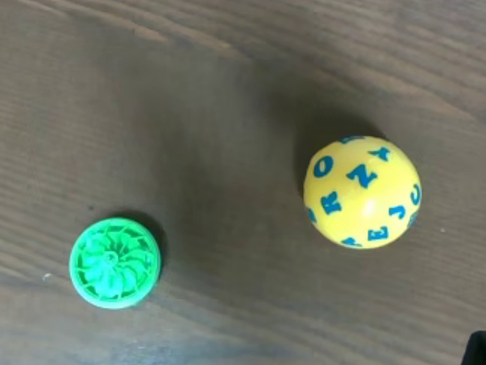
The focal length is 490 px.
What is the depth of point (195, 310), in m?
0.30
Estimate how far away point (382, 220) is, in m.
0.26
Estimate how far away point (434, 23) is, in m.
0.36
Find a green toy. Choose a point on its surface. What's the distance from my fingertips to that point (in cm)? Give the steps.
Where the fingertips would meet: at (217, 358), depth ~ 9.5 cm
Green toy: at (114, 258), depth ~ 27.6 cm
Forward = object depth - fingertip depth = 27.6 - 9.5 = 18.1 cm
Right of the fingertips ~ -6.0 cm
Down from the fingertips ~ 0.7 cm
Total distance = sqrt(forward**2 + right**2 + down**2) = sqrt(18.1**2 + (-6.0)**2 + 0.7**2) = 19.1 cm
